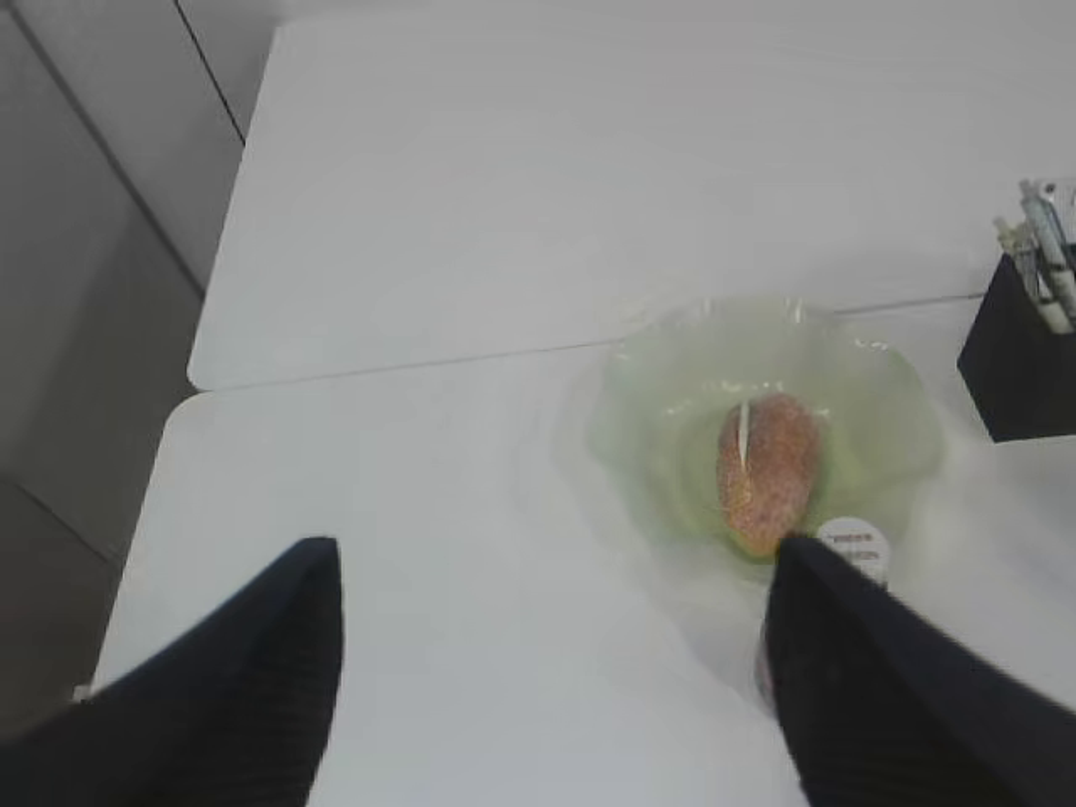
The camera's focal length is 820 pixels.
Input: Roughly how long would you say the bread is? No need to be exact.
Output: About 11 cm.
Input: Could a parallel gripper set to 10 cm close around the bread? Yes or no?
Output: yes
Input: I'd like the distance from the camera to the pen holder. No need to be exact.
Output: Approximately 52 cm.
